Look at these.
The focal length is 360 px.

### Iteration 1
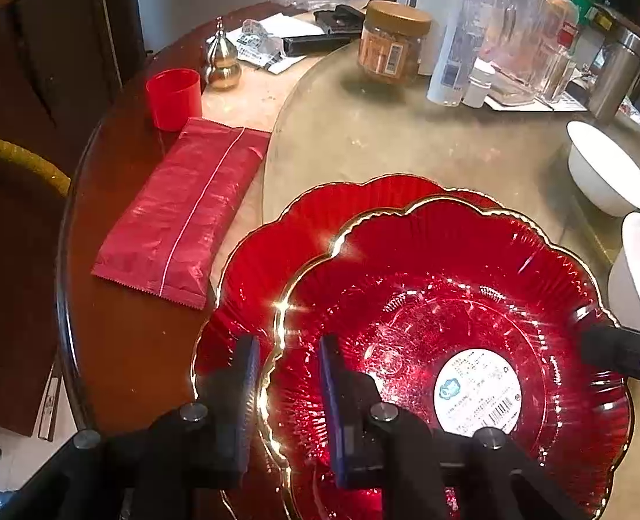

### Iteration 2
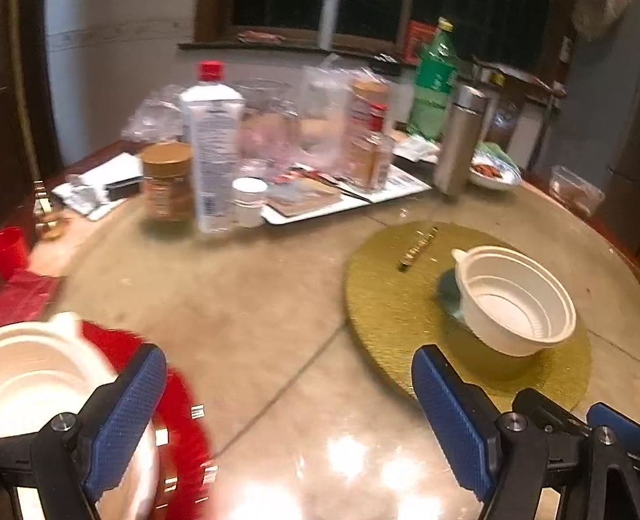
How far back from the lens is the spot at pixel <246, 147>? 18.1 inches
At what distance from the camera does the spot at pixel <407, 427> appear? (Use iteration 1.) 2.9 inches
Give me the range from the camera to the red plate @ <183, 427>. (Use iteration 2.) 7.1 inches
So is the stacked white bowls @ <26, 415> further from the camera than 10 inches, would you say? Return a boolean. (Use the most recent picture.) False
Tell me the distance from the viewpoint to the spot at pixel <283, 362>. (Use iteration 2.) 12.3 inches
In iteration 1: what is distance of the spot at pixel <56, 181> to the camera 27.1 inches
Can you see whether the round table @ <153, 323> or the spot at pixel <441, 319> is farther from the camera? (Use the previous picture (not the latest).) The round table @ <153, 323>
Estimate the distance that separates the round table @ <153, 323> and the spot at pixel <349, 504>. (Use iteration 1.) 6.2 inches
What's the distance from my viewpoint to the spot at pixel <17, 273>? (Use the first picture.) 26.8 inches
